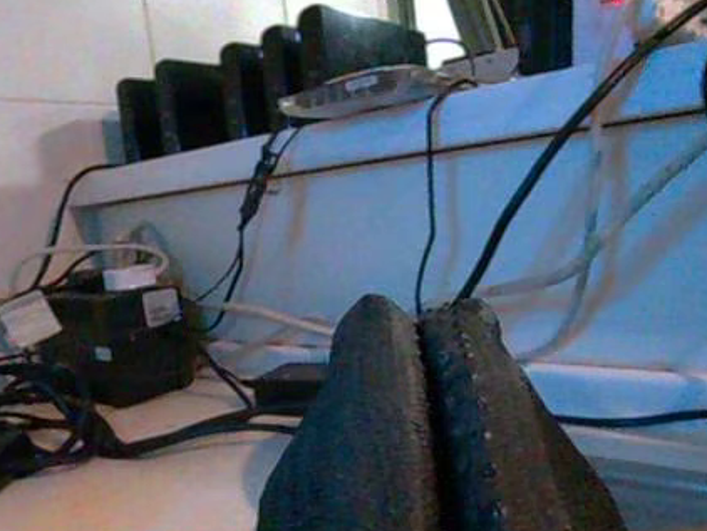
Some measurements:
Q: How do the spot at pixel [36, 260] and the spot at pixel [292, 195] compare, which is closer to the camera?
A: In the depth comparison of the spot at pixel [36, 260] and the spot at pixel [292, 195], the closer one is the spot at pixel [292, 195].
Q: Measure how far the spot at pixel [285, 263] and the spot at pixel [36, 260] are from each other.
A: In the real scene, the spot at pixel [285, 263] and the spot at pixel [36, 260] are separated by 0.339 m, point to point.
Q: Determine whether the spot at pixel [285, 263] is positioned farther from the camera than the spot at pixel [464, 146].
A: Yep.
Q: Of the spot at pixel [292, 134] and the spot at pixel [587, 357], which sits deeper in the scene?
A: Between the spot at pixel [587, 357] and the spot at pixel [292, 134], the one that lies farther from the camera is the spot at pixel [292, 134].
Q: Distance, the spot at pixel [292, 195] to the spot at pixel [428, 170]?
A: The actual distance between the spot at pixel [292, 195] and the spot at pixel [428, 170] is close to 0.155 m.
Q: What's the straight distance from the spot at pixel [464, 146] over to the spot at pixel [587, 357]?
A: The segment joining the spot at pixel [464, 146] and the spot at pixel [587, 357] has a length of 0.171 m.
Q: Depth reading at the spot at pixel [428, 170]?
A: Looking through the camera, the spot at pixel [428, 170] is about 0.492 m away.
